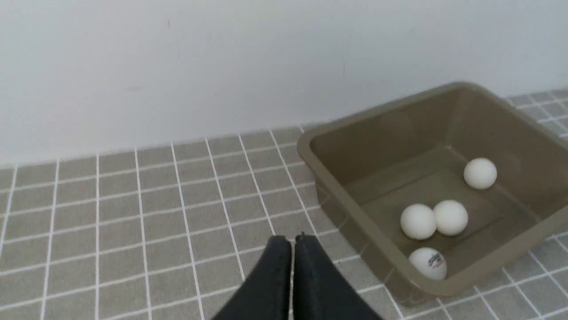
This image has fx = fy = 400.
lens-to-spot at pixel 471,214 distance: 50.5 centimeters
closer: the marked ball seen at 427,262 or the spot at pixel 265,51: the marked ball seen at 427,262
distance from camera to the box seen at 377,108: 49.2 centimeters
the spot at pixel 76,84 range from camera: 45.2 centimeters
